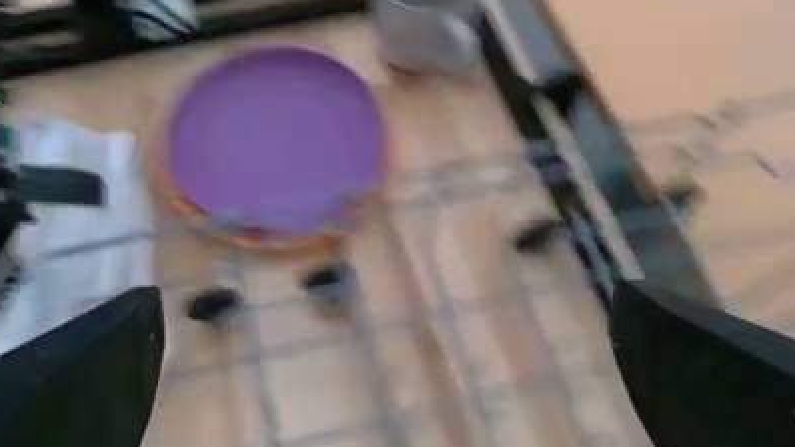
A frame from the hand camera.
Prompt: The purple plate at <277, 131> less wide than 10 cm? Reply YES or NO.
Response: NO

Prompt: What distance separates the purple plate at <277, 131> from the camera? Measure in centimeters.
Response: 60.8

